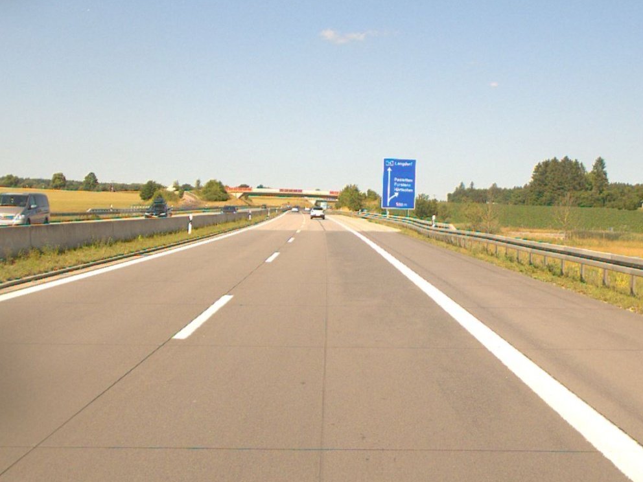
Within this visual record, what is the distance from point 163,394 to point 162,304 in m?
7.92

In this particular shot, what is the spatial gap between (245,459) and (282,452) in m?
0.28

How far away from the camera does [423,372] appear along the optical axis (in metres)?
9.85

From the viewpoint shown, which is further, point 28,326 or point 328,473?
point 28,326

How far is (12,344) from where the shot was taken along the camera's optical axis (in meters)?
11.6

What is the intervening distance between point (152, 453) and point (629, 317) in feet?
33.1

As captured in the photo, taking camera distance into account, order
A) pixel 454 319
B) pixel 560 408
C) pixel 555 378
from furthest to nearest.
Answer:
pixel 454 319 > pixel 555 378 > pixel 560 408

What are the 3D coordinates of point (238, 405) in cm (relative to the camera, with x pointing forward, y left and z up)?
(813, 63, -121)

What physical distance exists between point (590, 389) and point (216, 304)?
8.59 meters

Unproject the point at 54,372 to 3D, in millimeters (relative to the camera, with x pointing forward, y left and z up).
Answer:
(9731, 2435, -1147)

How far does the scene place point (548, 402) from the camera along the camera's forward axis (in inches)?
327

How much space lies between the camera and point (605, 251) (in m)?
21.3

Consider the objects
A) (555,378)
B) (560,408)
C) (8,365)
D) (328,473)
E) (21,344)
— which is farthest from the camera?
(21,344)

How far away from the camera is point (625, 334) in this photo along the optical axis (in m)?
13.0

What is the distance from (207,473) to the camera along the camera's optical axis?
20.3 feet

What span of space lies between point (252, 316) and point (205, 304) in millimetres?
1951

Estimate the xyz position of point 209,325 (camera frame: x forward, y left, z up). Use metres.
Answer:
(13.78, 1.46, -1.05)

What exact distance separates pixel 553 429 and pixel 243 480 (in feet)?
8.47

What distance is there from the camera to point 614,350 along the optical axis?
37.6ft

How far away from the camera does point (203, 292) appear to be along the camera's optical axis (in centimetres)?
1881

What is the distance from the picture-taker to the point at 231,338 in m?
12.4

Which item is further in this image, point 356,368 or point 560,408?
point 356,368

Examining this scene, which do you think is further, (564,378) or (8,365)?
(8,365)
